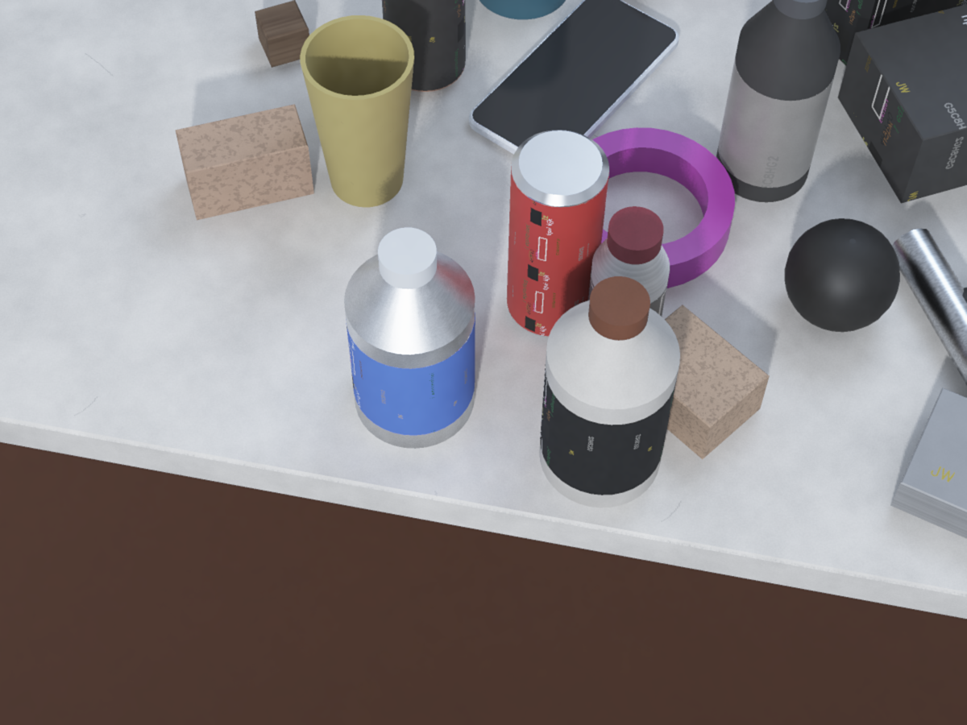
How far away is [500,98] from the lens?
3.609 feet

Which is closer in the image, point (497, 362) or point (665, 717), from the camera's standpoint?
point (497, 362)

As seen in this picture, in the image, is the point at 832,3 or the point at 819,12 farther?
the point at 832,3

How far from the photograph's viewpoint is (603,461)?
0.904 meters

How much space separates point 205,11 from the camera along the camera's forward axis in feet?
3.777

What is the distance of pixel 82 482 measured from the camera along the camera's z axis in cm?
199.8

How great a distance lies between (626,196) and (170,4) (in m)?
0.346

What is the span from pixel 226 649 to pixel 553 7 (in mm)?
983

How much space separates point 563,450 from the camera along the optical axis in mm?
912

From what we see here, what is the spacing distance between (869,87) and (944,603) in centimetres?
33.3

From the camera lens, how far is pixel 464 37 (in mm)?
1096

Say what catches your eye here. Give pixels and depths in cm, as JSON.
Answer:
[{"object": "box", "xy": [711, 385], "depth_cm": 94.8}, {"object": "can", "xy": [554, 225], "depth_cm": 91.3}]

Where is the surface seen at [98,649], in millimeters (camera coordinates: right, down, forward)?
(-428, 320, 1883)

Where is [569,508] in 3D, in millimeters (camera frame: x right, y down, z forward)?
(48, 82, 947)

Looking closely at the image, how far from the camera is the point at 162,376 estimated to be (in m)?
0.993

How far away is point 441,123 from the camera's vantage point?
109.9 centimetres

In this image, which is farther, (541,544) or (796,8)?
(541,544)

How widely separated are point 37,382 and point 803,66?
1.575 feet
